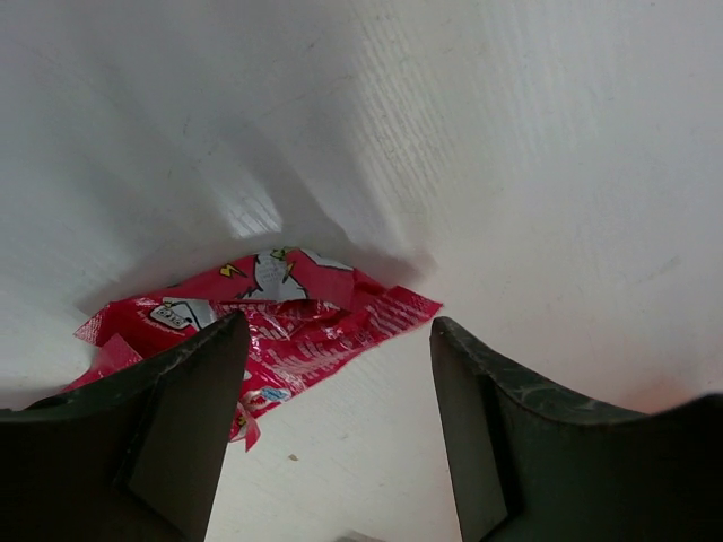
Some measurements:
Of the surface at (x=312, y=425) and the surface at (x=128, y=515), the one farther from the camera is the surface at (x=312, y=425).
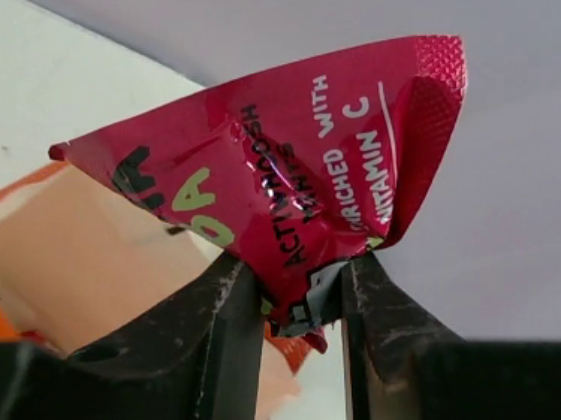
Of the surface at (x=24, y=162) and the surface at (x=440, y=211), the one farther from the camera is the surface at (x=440, y=211).
